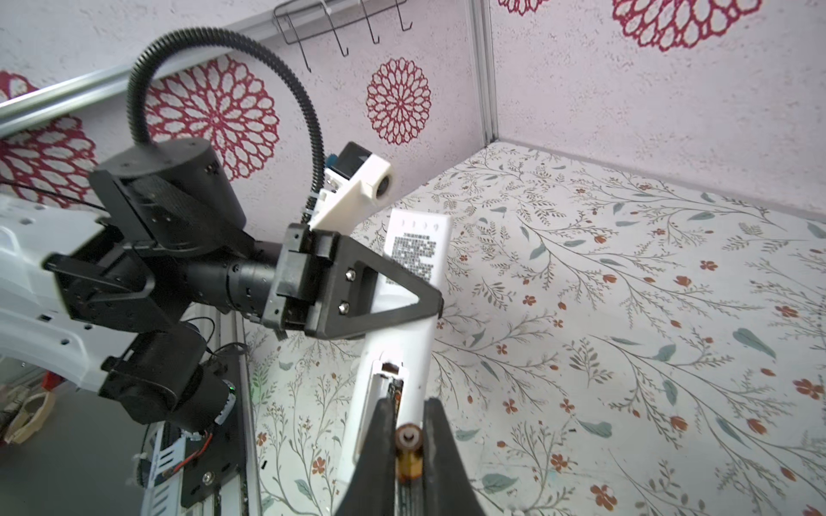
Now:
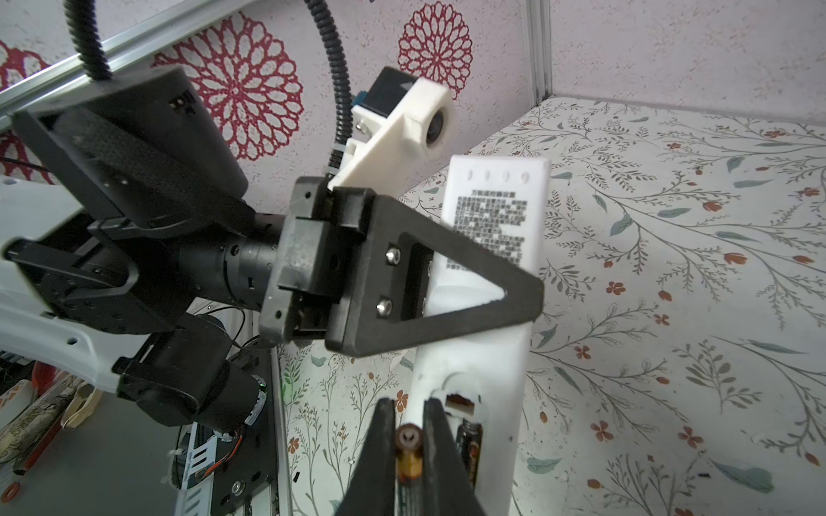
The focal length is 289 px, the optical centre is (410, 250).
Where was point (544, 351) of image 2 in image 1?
[474, 349]
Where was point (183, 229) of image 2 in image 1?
[201, 248]
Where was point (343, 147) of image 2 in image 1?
[317, 195]
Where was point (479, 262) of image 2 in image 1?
[405, 280]
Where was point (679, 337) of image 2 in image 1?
[568, 336]
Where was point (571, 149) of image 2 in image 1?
[508, 188]
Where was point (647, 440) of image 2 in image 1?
[539, 410]
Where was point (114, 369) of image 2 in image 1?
[103, 367]
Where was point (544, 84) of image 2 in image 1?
[491, 129]
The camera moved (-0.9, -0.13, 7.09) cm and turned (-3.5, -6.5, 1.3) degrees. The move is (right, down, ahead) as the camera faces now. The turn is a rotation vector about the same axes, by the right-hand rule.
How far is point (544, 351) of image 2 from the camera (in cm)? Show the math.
In image 1: (474, 349)
Lens distortion: small
Corrected for the turn = (474, 349) rotated by (3.5, 6.5, -1.3) degrees = (510, 331)
Shift in x = 510 − 544 = -34 px
Pixels from centre = 510 − 410 = 100 px
Depth = (focal length × move right − pixels from centre × move ahead) ÷ shift = (289 × (-0.9) − 100 × 7.09) ÷ (-34) = (-260.1 − 709) ÷ (-34) = -969.1 ÷ (-34) = 28.5 cm
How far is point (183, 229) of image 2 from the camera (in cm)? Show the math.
In image 1: (201, 248)
Lens distortion: small
Corrected for the turn = (201, 248) rotated by (3.5, 6.5, -1.3) degrees = (247, 235)
Shift in x = 247 − 183 = 64 px
Pixels from centre = 247 − 410 = -163 px
Depth = (focal length × move right − pixels from centre × move ahead) ÷ shift = (289 × (-0.9) − (-163) × 7.09) ÷ 64 = (-260.1 − (-1155.67)) ÷ 64 = 895.57 ÷ 64 = 14.0 cm
